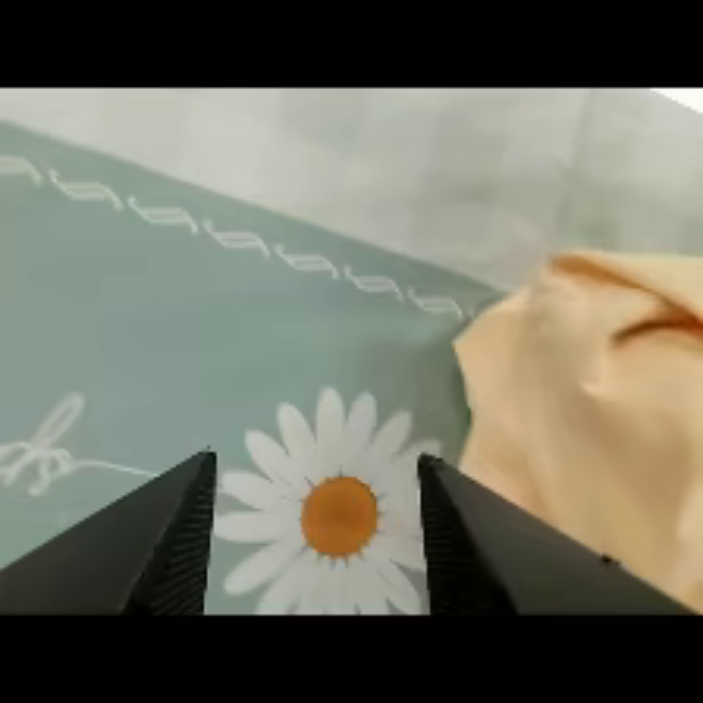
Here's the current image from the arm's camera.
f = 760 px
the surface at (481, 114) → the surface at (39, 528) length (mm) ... 292
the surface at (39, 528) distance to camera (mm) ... 312
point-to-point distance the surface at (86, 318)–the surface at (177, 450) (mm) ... 69
